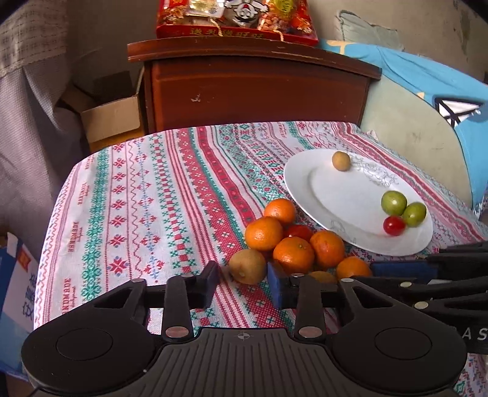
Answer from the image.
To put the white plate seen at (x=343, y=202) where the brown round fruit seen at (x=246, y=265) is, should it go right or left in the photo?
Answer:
Left.
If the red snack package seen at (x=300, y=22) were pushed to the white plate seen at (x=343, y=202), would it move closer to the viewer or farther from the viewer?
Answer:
Closer.
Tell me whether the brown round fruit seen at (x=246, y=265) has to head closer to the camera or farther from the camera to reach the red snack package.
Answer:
Farther.
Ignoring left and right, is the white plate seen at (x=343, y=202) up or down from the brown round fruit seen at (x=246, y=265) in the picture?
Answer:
Up.
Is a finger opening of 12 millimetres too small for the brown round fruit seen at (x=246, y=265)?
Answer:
Yes.
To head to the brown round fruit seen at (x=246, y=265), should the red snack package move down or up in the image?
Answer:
Down.
